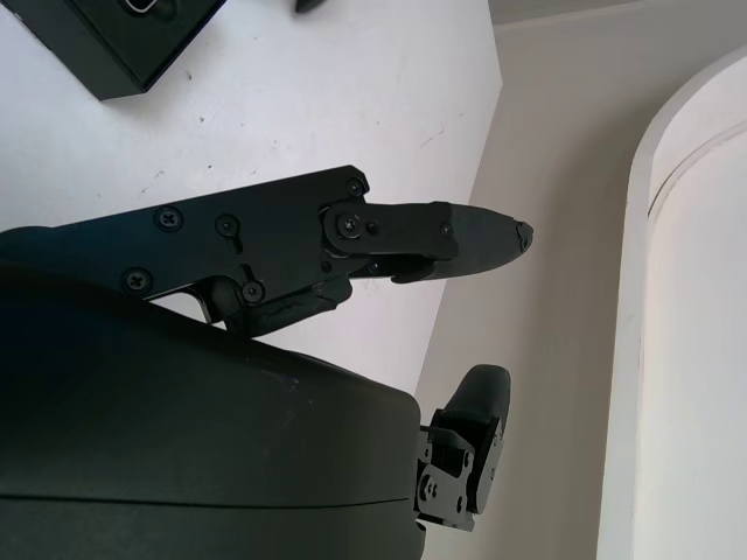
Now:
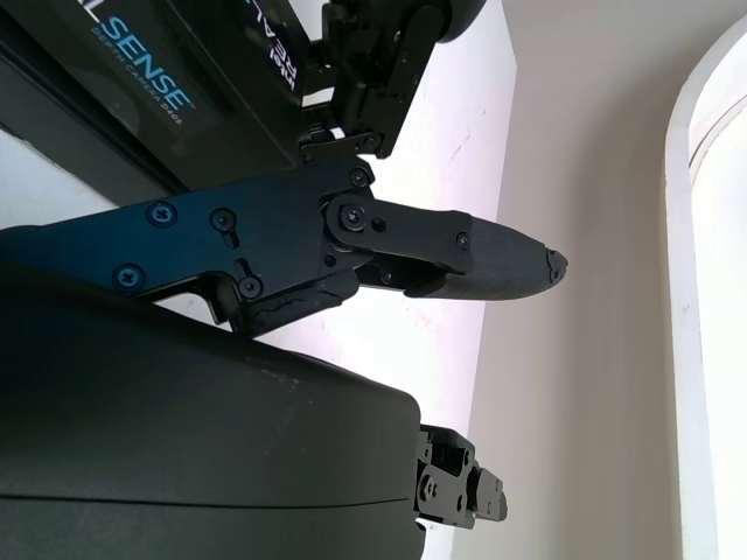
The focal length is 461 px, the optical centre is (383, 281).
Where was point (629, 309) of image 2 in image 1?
[586, 323]
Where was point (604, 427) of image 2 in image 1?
[548, 432]
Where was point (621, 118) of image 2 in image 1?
[600, 146]
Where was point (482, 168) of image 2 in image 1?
[455, 165]
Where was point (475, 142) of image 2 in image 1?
[449, 139]
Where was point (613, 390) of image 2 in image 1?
[561, 398]
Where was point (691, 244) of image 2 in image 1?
[642, 260]
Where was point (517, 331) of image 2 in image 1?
[478, 334]
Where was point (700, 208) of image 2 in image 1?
[662, 235]
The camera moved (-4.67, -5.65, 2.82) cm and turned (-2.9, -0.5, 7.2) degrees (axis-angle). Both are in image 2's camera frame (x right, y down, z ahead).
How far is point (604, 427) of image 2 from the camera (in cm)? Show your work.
In image 1: (548, 432)
Lens distortion: small
Corrected for the turn = (548, 432) rotated by (2.9, 0.5, -7.2) degrees = (566, 385)
Disparity in y = 385 - 427 = -42 px
Pixels from centre = 385 - 281 = 104 px
Depth = (focal length * move down - pixels from centre * move ahead) / disparity = (461 * (-5.65) - 104 * 2.82) / (-42) = (-2604.65 - 293.28) / (-42) = -2897.93 / (-42) = 69.0 cm
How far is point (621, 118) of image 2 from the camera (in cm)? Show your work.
In image 1: (600, 146)
Lens distortion: small
Corrected for the turn = (600, 146) rotated by (2.9, 0.5, -7.2) degrees = (588, 93)
Disparity in x = 588 - 621 = -33 px
Pixels from centre = 588 - 383 = 205 px
Depth = (focal length * move right - pixels from centre * move ahead) / disparity = (461 * (-4.67) - 205 * 2.82) / (-33) = (-2152.87 - 578.1) / (-33) = -2730.97 / (-33) = 82.8 cm
